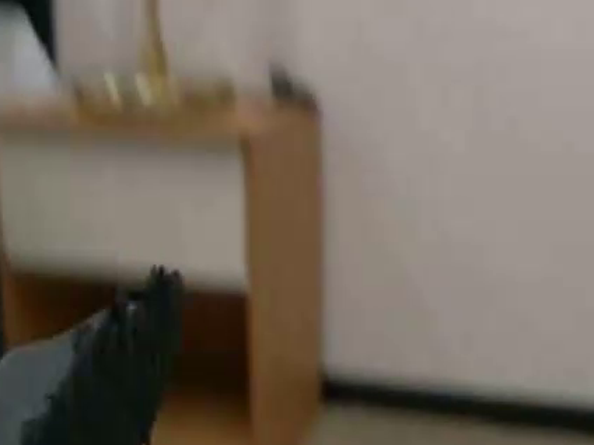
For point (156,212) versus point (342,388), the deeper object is point (342,388).
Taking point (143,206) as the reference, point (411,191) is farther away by 22.1 centimeters.
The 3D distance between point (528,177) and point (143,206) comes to 62.4 centimeters.
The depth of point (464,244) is 119.0 centimeters.
